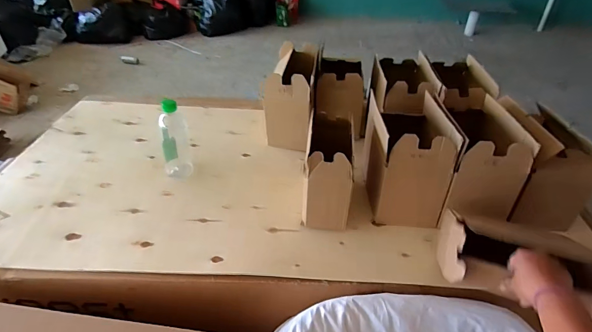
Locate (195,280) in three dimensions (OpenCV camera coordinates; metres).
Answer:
(-0.195, 0.223, 0.674)

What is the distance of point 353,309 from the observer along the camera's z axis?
0.607m

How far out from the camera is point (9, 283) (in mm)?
646

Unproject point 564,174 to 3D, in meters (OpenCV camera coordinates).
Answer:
(0.563, 0.018, 0.727)

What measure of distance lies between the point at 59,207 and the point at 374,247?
69.6 cm

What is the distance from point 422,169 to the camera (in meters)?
0.675

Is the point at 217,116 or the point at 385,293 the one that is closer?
the point at 385,293

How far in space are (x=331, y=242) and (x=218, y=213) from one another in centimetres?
26.7

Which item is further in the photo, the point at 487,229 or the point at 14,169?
the point at 14,169

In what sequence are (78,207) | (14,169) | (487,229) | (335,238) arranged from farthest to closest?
(14,169) > (78,207) > (335,238) > (487,229)

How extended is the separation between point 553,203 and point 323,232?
1.652ft

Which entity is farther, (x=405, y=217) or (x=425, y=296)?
(x=405, y=217)

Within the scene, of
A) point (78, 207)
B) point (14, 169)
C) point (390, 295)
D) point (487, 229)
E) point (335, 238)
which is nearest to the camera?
point (487, 229)

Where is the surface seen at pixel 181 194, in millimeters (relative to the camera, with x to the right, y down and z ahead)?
(-274, 67, 828)

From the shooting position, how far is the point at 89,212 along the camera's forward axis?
77.2 centimetres

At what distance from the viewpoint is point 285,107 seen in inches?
35.38

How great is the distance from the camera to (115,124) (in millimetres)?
1036

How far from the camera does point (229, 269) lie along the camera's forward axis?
0.664 m

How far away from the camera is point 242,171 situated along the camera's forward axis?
2.916 feet

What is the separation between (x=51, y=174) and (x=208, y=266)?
1.699ft

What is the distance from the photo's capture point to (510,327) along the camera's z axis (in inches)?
23.25

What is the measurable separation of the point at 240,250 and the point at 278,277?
9.7cm

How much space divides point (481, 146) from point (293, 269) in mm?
421
